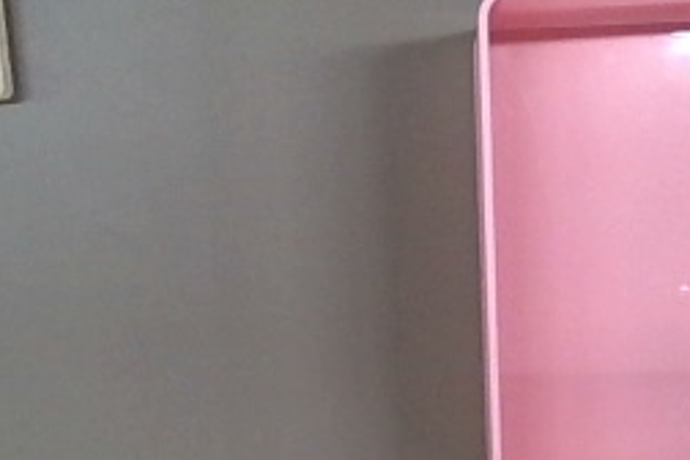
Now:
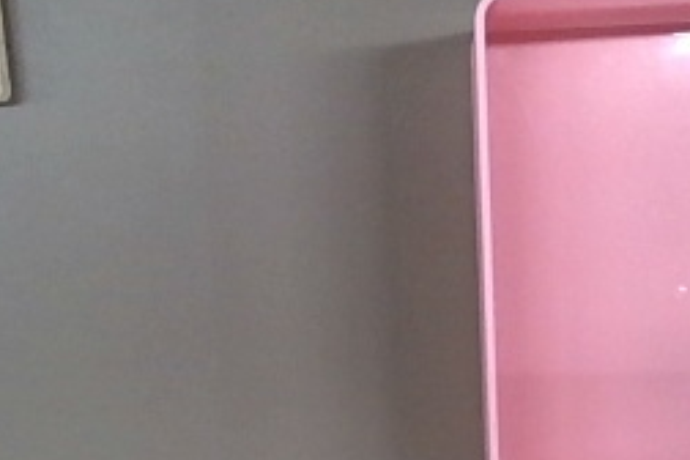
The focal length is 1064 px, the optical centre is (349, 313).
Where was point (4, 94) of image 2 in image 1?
[6, 92]
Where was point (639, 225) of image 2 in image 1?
[641, 225]
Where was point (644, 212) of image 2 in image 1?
[647, 211]
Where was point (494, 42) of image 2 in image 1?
[497, 41]
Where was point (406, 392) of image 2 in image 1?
[408, 391]
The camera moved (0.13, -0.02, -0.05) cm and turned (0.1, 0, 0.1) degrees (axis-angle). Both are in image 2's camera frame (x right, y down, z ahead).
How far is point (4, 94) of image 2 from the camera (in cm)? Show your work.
Same point in image 1: (6, 92)
Lens distortion: small
Without the rotation = (6, 92) rotated by (-0.1, 0, -0.1) degrees = (6, 95)
Shift in x = 6 - 4 = 2 px, too small to triangulate
Depth ~ 56.8 cm
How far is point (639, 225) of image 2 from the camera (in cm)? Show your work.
Same point in image 1: (641, 225)
Lens distortion: small
Without the rotation = (641, 225) rotated by (-0.1, 0, -0.1) degrees = (641, 226)
Shift in x = 641 - 639 = 2 px, too small to triangulate
Depth ~ 58.6 cm
